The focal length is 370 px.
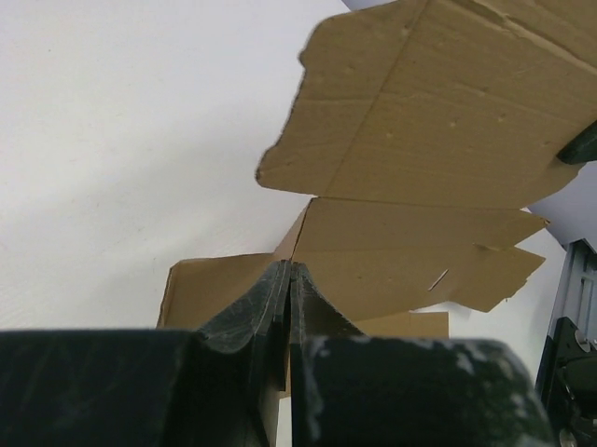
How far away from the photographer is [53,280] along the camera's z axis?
235 millimetres

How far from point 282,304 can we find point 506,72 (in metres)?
0.128

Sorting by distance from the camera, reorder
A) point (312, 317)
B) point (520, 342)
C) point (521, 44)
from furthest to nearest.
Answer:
point (520, 342) → point (521, 44) → point (312, 317)

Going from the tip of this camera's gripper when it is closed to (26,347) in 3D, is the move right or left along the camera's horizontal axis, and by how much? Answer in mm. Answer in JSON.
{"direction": "left", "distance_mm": 21}

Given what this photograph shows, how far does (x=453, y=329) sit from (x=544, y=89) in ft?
0.963

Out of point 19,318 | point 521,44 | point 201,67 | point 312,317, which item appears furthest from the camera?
point 201,67

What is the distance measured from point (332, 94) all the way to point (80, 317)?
0.214 m

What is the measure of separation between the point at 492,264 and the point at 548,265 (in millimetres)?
322

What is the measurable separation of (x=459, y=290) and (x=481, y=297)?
0.025 meters

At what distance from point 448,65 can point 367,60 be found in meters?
0.035

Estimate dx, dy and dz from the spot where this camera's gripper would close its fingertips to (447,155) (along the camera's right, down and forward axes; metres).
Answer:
(0.074, -0.050, 0.025)

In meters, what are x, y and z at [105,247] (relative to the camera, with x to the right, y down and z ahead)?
(-0.141, 0.014, 0.260)

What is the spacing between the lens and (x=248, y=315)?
8.8cm

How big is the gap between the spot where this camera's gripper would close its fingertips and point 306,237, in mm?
42

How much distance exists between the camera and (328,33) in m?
0.106

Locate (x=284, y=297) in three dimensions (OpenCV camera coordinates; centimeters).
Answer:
(-0.5, 2.0, 10.6)

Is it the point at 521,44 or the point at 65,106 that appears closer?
the point at 521,44

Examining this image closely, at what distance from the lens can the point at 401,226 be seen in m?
0.216

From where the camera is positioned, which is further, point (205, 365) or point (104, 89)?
point (104, 89)

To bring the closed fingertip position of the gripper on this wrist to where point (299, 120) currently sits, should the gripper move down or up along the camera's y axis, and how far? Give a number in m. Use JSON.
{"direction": "up", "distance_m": 0.053}

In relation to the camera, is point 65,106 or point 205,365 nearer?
point 205,365

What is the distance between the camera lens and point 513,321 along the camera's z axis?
1.481 feet

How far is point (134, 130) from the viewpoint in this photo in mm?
315

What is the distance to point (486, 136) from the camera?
0.569 ft

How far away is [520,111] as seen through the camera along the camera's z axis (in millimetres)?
167

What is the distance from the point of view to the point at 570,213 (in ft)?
2.005

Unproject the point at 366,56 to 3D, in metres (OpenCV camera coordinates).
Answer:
(0.020, -0.055, 0.117)
